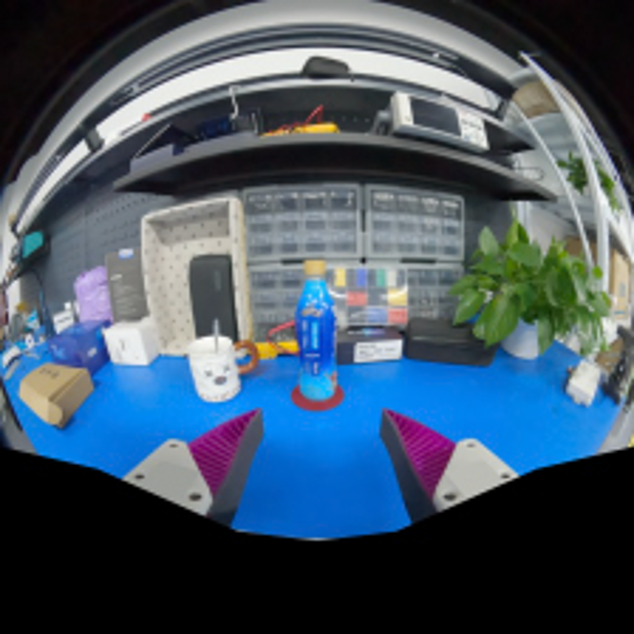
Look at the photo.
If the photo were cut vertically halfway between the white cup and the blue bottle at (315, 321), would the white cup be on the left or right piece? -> Left.
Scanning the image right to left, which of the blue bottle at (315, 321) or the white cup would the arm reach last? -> The white cup.
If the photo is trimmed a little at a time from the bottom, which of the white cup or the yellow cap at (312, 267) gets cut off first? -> The white cup.
